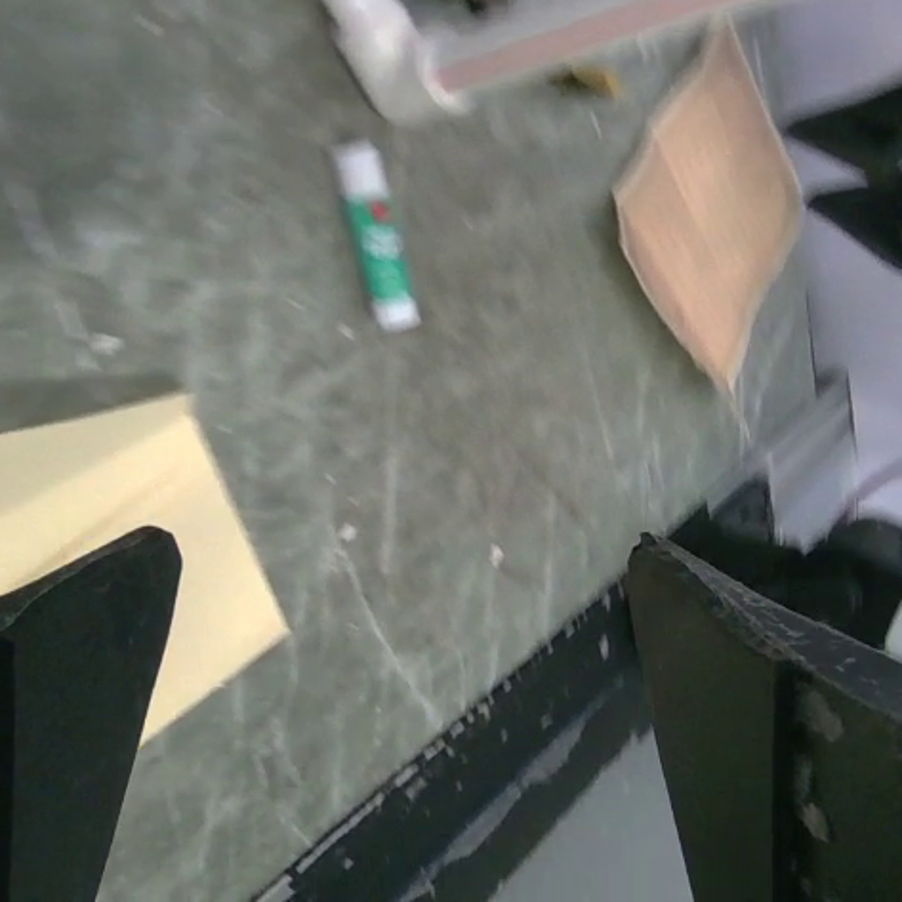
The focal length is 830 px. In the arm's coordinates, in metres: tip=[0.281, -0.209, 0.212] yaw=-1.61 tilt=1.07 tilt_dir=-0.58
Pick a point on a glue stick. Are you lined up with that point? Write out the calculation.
Glue stick: pixel (365, 185)
Spot straight below the gripper: (36, 479)
Offset right in the picture ≈ 0.131 m
Offset up in the picture ≈ 0.126 m
Picture right, in the arm's axes = (cos(yaw), sin(yaw)) = (cos(-1.61), sin(-1.61)) = (-0.039, -0.999)
Picture up, in the arm's axes = (-sin(yaw), cos(yaw)) = (0.999, -0.039)
Move = offset right × picture right + offset up × picture up = 0.131 × (-0.039, -0.999) + 0.126 × (0.999, -0.039) = (0.121, -0.136) m
Target = tip + move = (0.281, -0.209) + (0.121, -0.136) = (0.402, -0.345) m
Distance to move = √(0.121² + (-0.136)²) = 0.182 m
Lined up (within 0.02 m)? 0.182 ≥ 0.02, so no
